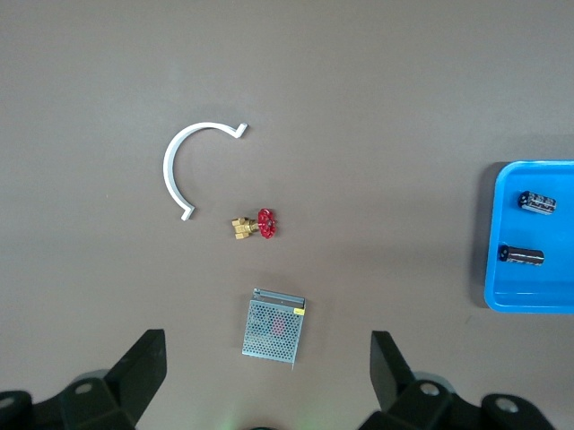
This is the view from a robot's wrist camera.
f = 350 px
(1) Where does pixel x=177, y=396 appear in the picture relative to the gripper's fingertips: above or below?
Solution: below
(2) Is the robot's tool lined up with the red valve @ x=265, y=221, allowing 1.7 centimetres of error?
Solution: no
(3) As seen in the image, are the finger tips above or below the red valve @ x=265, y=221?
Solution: below
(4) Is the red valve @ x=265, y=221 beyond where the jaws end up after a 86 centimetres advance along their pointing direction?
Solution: no
